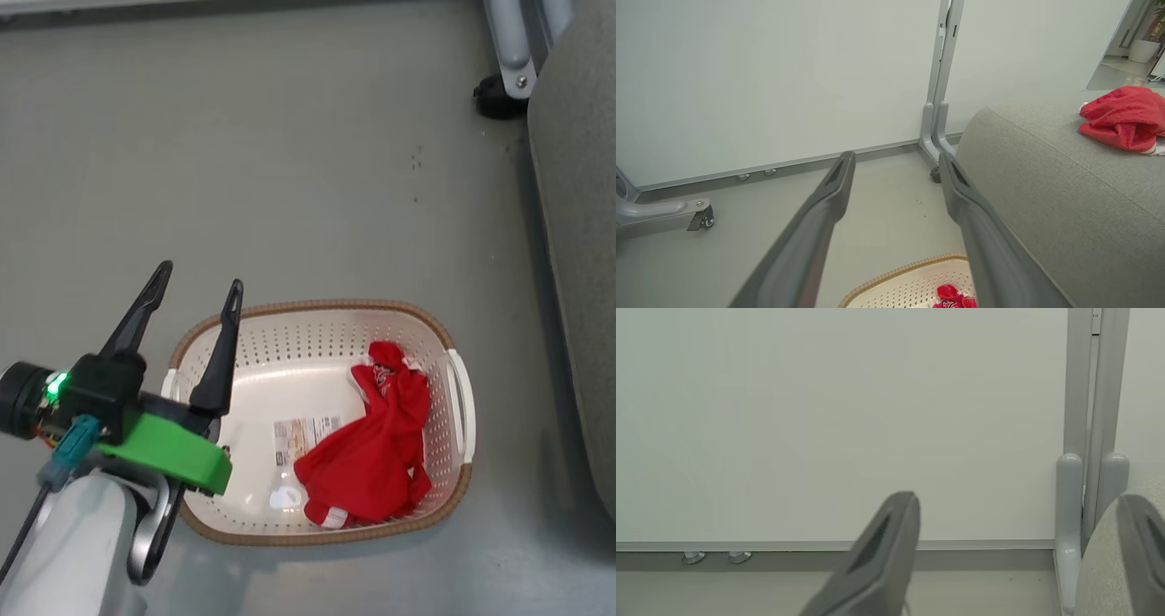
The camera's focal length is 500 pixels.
The spot at pixel column 1144, row 424 sits 65.7 centimetres from the camera.
In camera coordinates, the spot at pixel column 918, row 436 has a depth of 74.8 centimetres.
Relative to the camera, the spot at pixel column 906, row 476 sits at a depth of 78.4 centimetres.
The spot at pixel column 742, row 420 lies at a distance from the spot at pixel column 1144, row 578 of about 76.5 centimetres.
Out of the spot at pixel column 1144, row 578 and the spot at pixel column 1097, row 554, the one further from the camera is the spot at pixel column 1097, row 554.
The distance between the lens and the spot at pixel column 693, row 478 is 86.8 centimetres.
